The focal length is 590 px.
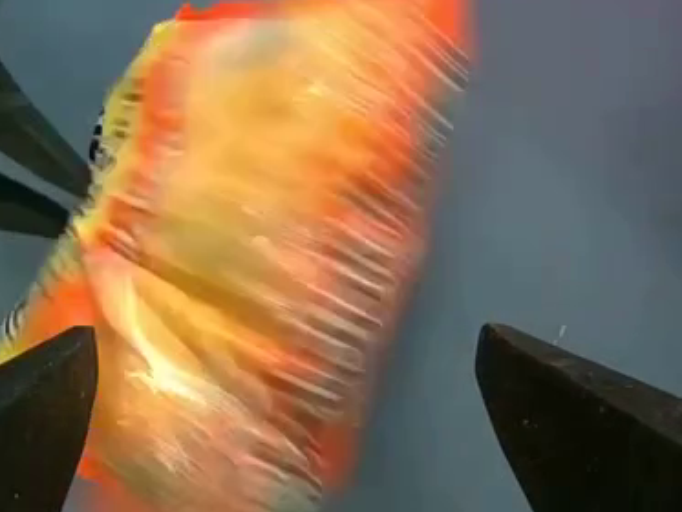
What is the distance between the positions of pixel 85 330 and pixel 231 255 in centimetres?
3.5

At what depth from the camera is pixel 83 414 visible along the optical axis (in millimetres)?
94

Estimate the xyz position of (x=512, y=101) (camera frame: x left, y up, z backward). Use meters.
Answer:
(-0.041, 0.038, -0.155)

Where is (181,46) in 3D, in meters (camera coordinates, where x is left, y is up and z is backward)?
(0.038, 0.049, -0.137)

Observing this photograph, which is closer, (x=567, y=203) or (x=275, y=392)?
(x=275, y=392)

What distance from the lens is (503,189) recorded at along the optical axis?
0.149 meters

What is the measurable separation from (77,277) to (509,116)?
110mm

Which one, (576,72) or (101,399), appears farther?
(576,72)

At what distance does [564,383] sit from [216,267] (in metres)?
0.068

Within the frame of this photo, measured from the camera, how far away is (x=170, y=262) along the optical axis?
12.5 cm

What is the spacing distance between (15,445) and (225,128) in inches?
3.15

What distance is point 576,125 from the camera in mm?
148

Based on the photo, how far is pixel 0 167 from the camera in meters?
0.214

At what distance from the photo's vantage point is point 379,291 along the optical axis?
5.02 inches

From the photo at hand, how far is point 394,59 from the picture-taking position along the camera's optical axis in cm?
12.7

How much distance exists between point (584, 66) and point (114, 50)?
0.506 feet

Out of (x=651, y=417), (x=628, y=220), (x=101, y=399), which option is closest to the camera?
(x=651, y=417)

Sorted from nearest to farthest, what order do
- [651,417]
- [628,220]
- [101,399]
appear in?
[651,417] → [101,399] → [628,220]

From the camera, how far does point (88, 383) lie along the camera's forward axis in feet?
0.319

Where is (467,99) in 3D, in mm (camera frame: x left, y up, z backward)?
(-31, 40, -159)

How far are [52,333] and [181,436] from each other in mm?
41

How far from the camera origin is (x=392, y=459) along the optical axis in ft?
0.453

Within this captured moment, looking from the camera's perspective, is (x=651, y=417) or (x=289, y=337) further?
(x=289, y=337)
